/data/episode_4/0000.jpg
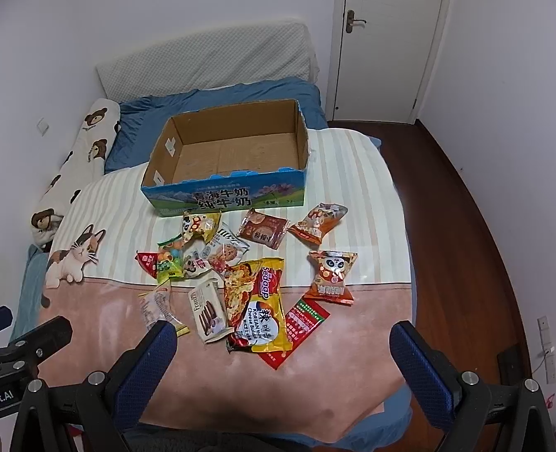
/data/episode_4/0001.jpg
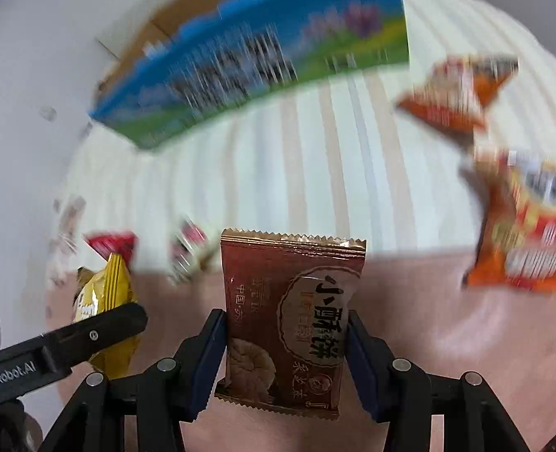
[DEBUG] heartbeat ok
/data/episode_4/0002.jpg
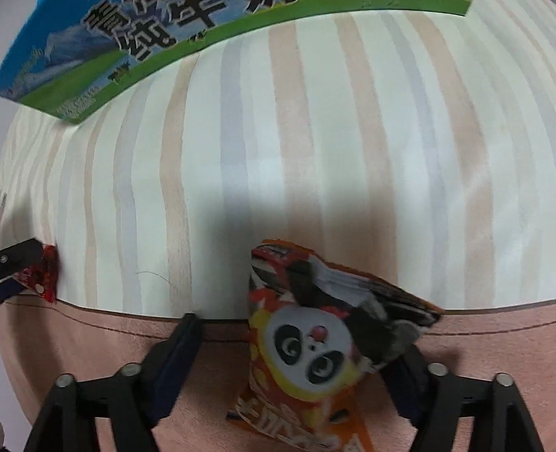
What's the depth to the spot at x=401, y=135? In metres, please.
0.082 metres
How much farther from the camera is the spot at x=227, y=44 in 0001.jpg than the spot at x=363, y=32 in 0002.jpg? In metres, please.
0.107 metres
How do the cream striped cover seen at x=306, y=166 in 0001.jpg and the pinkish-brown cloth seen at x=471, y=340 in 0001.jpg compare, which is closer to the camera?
the pinkish-brown cloth
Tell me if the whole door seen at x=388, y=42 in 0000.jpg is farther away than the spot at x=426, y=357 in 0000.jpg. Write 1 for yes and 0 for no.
1
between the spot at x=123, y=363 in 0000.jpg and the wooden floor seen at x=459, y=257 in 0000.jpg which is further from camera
the wooden floor seen at x=459, y=257 in 0000.jpg
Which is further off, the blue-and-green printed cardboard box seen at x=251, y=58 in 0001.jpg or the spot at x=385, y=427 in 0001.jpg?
the blue-and-green printed cardboard box seen at x=251, y=58 in 0001.jpg
